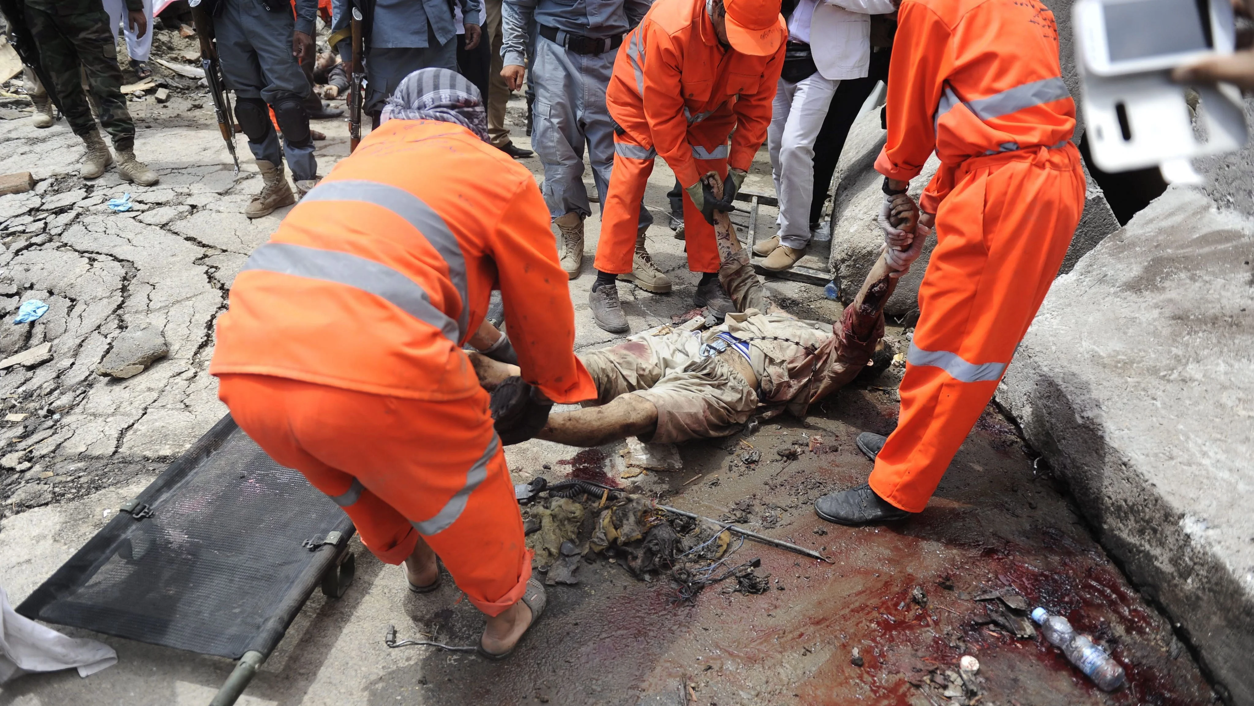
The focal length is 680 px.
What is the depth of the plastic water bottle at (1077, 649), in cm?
202.5
